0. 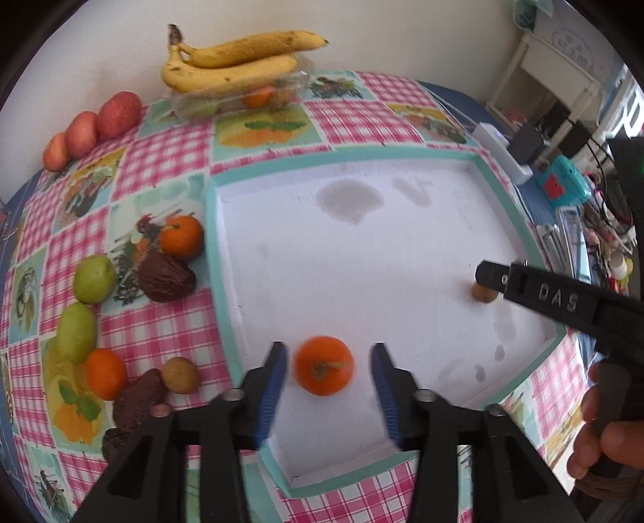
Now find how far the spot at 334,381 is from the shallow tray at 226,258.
11.4 cm.

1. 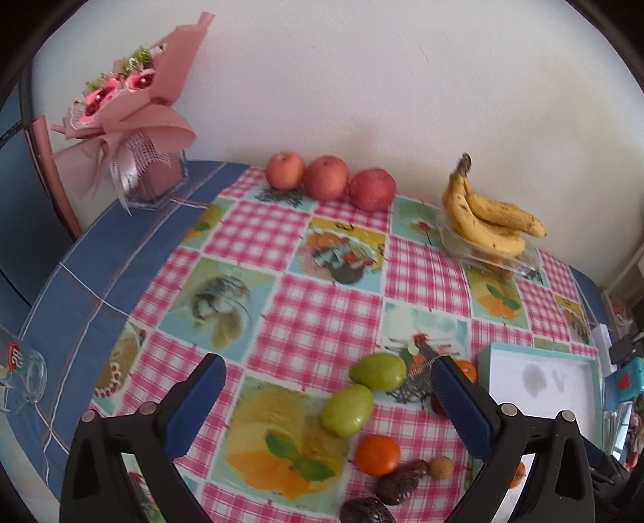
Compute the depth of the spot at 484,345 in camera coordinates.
25.6 cm.

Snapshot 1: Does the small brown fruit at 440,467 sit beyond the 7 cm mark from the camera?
Yes.

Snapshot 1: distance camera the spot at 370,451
16.2 cm.

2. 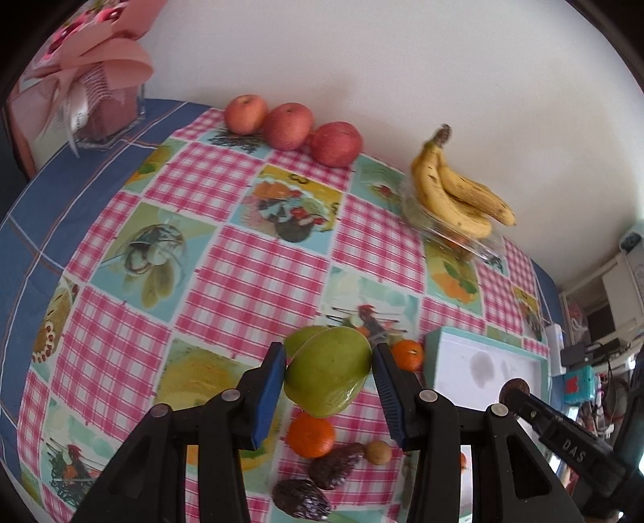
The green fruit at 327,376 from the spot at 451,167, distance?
42.5 cm.

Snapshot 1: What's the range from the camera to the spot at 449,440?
19.0 cm.

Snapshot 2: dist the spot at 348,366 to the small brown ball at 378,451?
13.0 cm.

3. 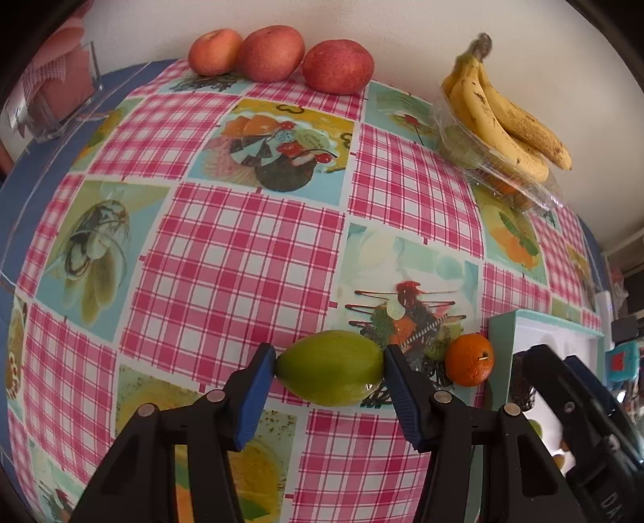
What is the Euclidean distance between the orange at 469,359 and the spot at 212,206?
18.6 cm.

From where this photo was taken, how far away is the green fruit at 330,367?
9.8 cm.

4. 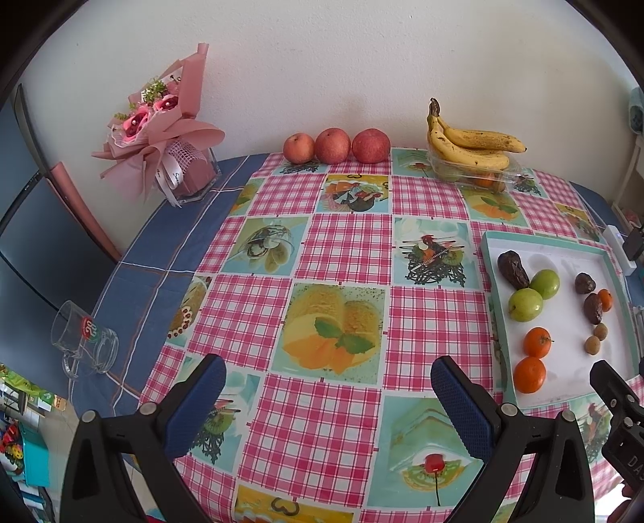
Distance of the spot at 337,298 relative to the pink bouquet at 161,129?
39.6 cm.

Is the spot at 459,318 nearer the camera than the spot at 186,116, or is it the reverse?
The spot at 459,318.

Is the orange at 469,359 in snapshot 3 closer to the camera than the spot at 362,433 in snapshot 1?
Yes.

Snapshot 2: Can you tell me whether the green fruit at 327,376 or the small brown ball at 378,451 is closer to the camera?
The green fruit.

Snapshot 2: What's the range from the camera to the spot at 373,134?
35.9 cm.

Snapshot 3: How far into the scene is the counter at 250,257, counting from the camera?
14.0 cm.

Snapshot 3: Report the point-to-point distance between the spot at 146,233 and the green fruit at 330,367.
14.2 cm.

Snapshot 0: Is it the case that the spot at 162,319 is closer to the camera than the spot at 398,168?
Yes.

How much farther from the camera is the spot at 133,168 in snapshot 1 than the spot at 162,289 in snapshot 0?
10.2 cm.

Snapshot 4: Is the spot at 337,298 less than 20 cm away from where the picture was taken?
No.

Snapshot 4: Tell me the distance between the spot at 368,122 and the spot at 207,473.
64.7 cm.

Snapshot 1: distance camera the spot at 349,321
26.3 cm.

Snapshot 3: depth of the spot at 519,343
16.3 cm.

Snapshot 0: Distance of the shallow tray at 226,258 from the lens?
16.9 cm.

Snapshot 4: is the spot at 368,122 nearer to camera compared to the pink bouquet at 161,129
No.

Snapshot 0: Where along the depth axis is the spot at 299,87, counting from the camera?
22.0 cm.

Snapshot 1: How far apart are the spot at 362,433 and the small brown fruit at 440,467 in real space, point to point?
8.2 cm.

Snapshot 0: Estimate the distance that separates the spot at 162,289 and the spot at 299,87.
25.8 cm.

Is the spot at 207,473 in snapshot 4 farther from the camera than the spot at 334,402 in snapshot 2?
Yes.

